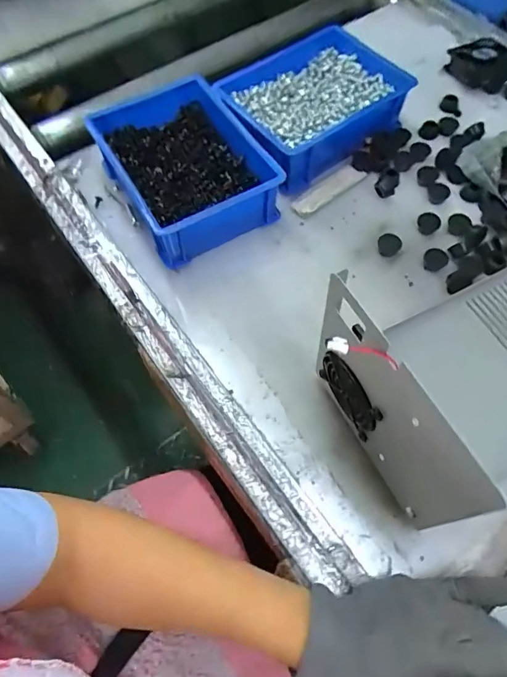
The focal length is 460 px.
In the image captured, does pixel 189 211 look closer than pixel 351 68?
Yes

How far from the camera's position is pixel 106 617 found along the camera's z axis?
13.13 inches

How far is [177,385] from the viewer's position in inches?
16.71

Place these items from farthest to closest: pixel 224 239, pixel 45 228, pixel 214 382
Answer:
pixel 45 228 → pixel 224 239 → pixel 214 382

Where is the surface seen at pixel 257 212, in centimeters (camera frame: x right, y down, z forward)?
(0.4, -13.1, 48.0)

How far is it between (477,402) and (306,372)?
14.9cm

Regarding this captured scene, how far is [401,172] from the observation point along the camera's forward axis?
0.540 m

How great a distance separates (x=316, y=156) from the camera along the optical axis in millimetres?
507

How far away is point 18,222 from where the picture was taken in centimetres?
113.6

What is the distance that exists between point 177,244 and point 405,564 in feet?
1.133

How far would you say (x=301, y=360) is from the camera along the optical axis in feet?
1.457

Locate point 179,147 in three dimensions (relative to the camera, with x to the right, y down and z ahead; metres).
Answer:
(-0.085, -0.218, 0.527)

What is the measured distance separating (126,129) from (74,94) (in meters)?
0.391

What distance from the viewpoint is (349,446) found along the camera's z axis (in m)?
0.405

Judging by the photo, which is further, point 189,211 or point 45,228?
point 45,228

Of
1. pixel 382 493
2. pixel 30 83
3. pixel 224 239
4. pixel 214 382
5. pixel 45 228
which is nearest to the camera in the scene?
pixel 382 493

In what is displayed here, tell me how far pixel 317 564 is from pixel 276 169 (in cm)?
37.2

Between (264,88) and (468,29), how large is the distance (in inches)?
14.82

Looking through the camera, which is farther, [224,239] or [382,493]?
[224,239]

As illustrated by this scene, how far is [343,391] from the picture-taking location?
0.357 meters

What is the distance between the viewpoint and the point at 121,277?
470 millimetres

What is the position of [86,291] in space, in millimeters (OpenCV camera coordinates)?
(-452, -126, 1248)

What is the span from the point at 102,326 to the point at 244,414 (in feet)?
3.180
